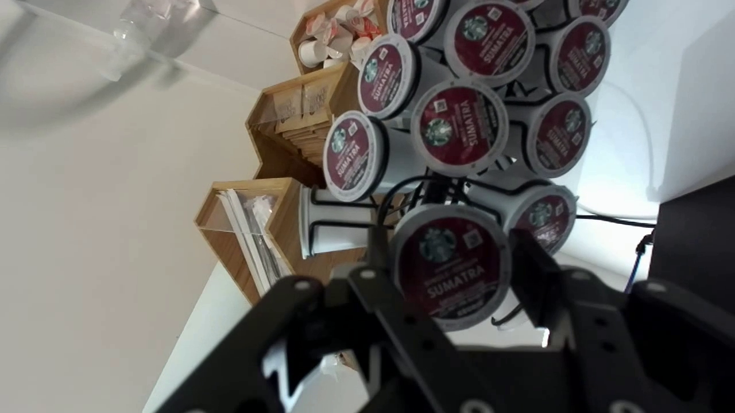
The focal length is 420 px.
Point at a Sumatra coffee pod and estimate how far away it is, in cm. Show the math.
Position in the image: (451, 269)
Opposite edges: (450, 205), (450, 331)
Span in pixels = 331 - 205 = 126 px
Real span ~ 4.6 cm
Distance from the camera = focal length * real span / span in pixels = 420 * 4.6 / 126 = 15.3 cm
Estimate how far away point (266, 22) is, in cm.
64.6
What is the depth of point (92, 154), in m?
0.581
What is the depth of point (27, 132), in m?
0.574
